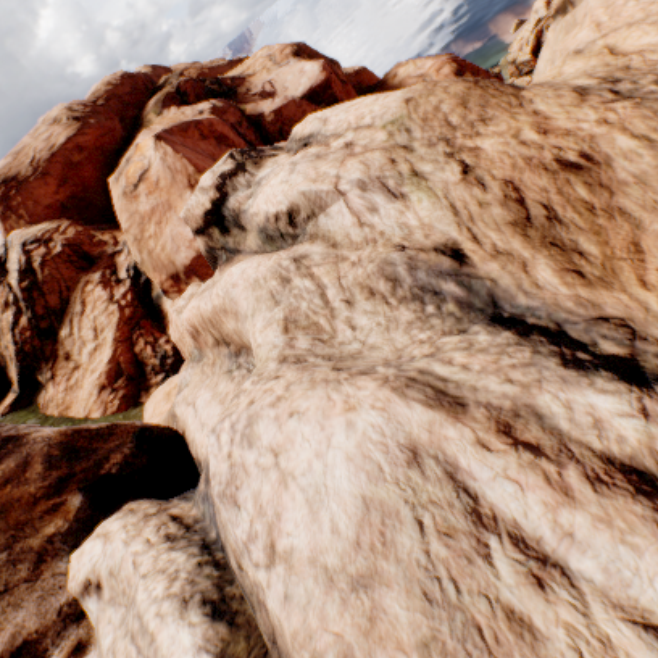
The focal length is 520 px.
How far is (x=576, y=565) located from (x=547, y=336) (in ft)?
3.39

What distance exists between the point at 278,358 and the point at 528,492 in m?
1.64

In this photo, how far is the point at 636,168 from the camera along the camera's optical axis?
288cm

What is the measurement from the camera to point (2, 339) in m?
35.8

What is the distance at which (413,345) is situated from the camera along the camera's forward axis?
9.87ft

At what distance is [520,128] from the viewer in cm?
331

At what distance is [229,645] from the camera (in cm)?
255

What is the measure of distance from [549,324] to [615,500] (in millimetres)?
888

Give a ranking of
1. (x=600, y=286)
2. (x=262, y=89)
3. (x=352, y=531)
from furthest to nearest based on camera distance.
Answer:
(x=262, y=89)
(x=600, y=286)
(x=352, y=531)

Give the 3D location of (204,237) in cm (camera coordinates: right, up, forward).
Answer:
(-149, 109, 587)

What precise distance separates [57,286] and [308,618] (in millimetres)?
37921

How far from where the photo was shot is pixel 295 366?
3098mm

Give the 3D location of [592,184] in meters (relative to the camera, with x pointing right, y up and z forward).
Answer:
(1.38, 0.79, 2.89)

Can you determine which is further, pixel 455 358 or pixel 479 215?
pixel 479 215

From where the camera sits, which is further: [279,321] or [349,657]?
[279,321]

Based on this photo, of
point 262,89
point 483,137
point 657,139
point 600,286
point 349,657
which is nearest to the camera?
point 349,657

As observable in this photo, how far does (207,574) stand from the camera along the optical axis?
294 centimetres

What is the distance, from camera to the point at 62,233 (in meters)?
35.0

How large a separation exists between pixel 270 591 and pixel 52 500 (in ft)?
8.73

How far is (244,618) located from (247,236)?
3560 mm

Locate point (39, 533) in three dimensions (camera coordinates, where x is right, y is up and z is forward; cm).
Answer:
(-224, -156, 392)

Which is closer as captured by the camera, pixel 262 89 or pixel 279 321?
pixel 279 321

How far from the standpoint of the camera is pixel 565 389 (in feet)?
7.84
